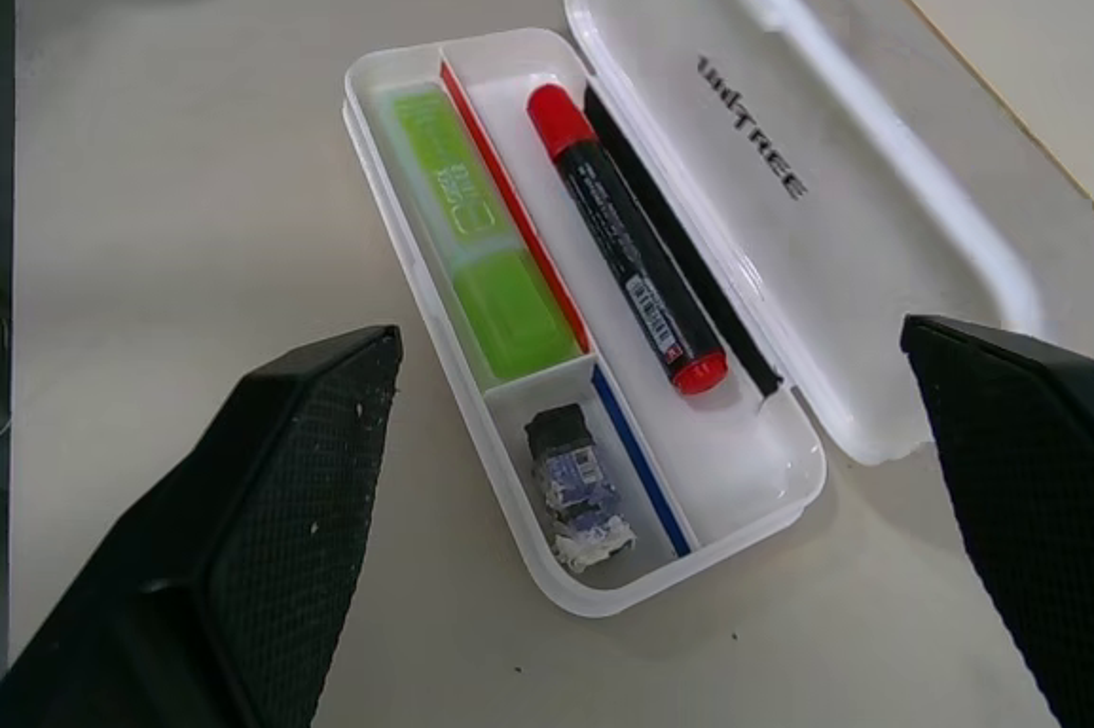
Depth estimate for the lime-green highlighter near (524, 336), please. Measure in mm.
Estimated at 224mm.
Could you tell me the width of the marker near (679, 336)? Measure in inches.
I'd say 0.7in.
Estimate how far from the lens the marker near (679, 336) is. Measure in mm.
Estimated at 229mm.
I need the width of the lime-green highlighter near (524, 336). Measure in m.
I'd say 0.026m.
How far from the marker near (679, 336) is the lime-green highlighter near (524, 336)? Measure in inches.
My estimate is 1.9in.
